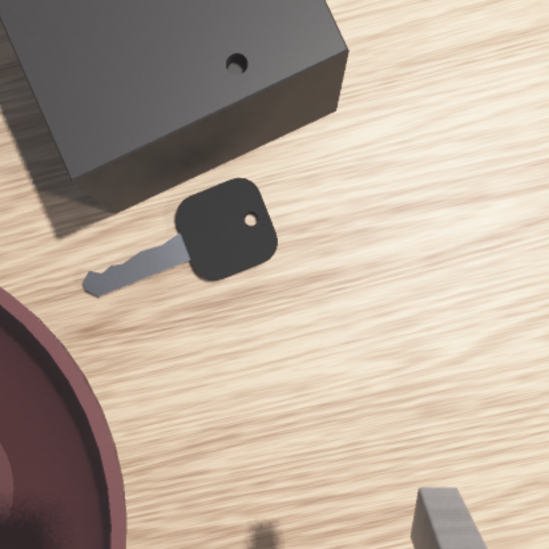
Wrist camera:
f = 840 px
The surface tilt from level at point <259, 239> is 0 degrees.
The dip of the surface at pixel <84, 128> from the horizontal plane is 0 degrees.
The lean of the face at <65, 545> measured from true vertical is 44 degrees.
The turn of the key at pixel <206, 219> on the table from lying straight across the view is 21 degrees.
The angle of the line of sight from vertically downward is 4 degrees.
